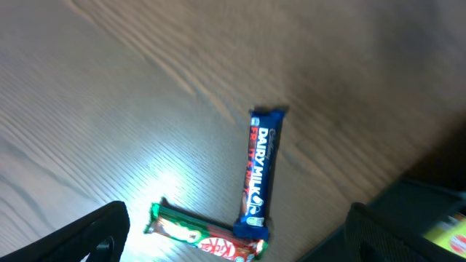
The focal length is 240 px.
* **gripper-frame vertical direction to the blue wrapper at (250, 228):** down
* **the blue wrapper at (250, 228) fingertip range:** 184 mm
